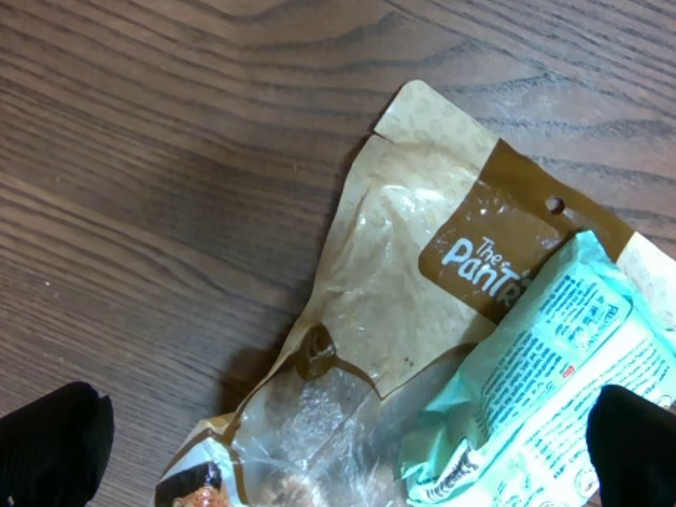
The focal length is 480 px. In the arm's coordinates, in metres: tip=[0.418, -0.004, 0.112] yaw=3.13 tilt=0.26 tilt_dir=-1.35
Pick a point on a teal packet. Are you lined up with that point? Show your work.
Teal packet: pixel (494, 450)
Where the gripper would land: (344, 283)
Error right in the image ~ 0.056 m
Error up in the image ~ -0.055 m
Image right, in the arm's axes = (cos(yaw), sin(yaw)) = (cos(3.13), sin(3.13)) = (-1.000, 0.012)
Image up, in the arm's axes = (-sin(yaw), cos(yaw)) = (-0.012, -1.000)
Move = error right * image right + error up * image up = 0.056 * (-1.000, 0.012) + (-0.055) * (-0.012, -1.000) = (-0.055, 0.056) m
Goal = tip + move = (0.418, -0.004) + (-0.055, 0.056) = (0.363, 0.052) m
Distance to move = sqrt((-0.055)**2 + 0.056**2) = 0.078 m
Lined up (within 0.02 m)? 0.078 >= 0.02, so no
